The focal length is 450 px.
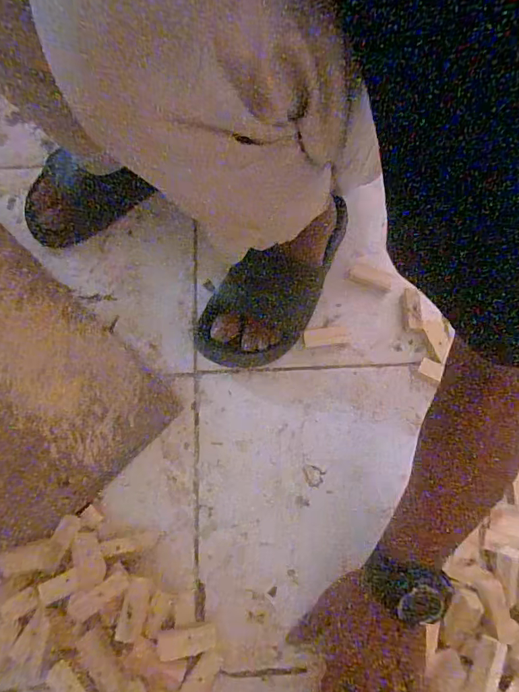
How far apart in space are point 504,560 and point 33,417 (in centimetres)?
51.0

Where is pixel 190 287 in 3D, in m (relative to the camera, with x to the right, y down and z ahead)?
(-0.086, -0.073, 0.569)

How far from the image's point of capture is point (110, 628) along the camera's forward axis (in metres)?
0.42

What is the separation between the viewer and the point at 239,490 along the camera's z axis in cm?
49.6

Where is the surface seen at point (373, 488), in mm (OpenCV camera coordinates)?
(122, 153, 487)

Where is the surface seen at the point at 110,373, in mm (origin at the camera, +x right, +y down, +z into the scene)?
(-170, 31, 520)

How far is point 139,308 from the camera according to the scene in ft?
1.85

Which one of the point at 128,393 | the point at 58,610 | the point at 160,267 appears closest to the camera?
the point at 58,610

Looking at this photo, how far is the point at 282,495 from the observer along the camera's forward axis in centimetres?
49.2

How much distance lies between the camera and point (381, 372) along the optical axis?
1.739ft

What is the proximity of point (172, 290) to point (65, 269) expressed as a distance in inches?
5.39

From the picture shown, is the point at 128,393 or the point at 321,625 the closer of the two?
the point at 321,625

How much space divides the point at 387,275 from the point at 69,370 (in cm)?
39.4

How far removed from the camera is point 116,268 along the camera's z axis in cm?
58.0

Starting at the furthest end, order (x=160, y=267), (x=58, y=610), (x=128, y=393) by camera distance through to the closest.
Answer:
(x=160, y=267)
(x=128, y=393)
(x=58, y=610)

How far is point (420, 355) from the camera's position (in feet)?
1.72

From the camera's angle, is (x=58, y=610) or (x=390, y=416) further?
(x=390, y=416)

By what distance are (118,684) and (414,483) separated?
0.32 meters

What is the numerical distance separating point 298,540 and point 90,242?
439 mm

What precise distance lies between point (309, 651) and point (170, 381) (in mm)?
308

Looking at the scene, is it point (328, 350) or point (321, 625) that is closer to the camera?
point (321, 625)

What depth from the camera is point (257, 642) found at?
446 millimetres

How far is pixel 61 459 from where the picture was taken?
1.586ft
